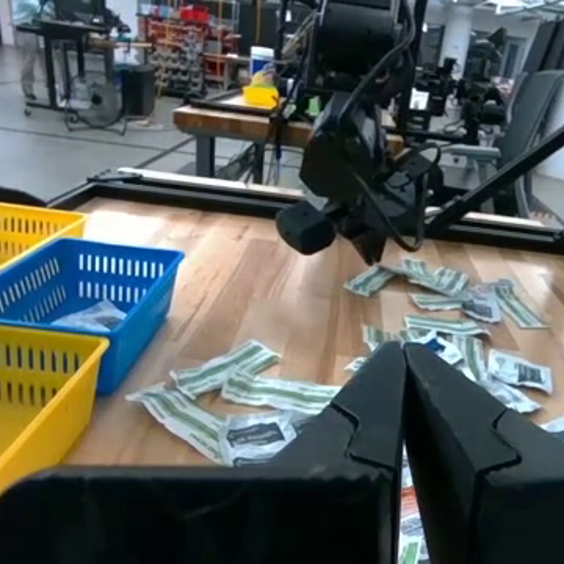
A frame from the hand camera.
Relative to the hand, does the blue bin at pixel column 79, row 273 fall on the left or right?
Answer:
Left.
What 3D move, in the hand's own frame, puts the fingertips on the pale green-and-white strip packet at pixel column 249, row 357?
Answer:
Left: 3.9 inches, down: 5.6 inches and forward: 10.8 inches.
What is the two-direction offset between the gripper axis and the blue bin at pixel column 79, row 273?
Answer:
Left: 10.2 inches and down: 3.4 inches.
